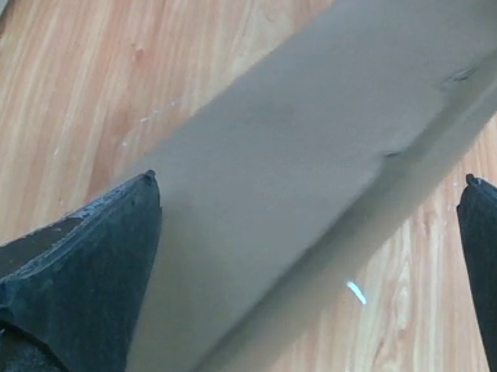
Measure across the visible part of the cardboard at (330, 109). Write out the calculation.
True size ≈ 6.7 cm
Opposite edges: (271, 54), (423, 197)
Size in pixels = √((423 - 271)² + (197 - 54)²) = 209 px
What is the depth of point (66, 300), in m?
0.091
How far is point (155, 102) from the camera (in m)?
0.366
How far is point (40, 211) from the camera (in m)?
0.327
